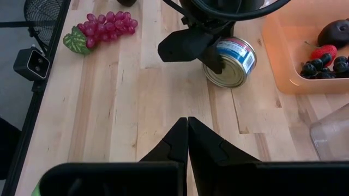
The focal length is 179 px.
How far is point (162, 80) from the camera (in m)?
0.35
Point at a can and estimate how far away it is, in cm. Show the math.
Pixel: (233, 54)
Edge pixels: (216, 84), (245, 41)
Apparent size = √((245 - 216)² + (84 - 41)²) = 52 px
Physical size ≈ 8.6 cm
Depth = focal length × physical size / apparent size = 179 × 8.6 / 52 = 29.6 cm
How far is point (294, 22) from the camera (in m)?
0.39
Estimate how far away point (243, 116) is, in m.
0.32
